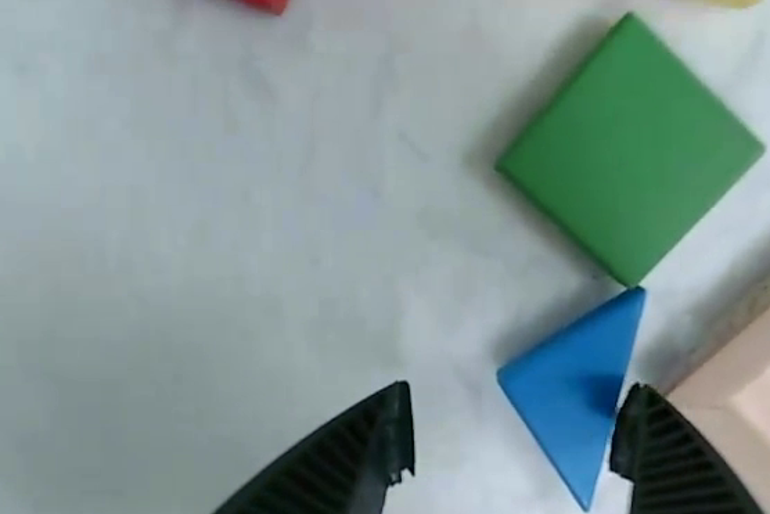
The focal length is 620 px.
Edge to edge, the green square spans 0.036 m.
The 3D distance between the small blue triangle located at x=576, y=395 and the green square located at x=630, y=148 comes to 0.050 m.
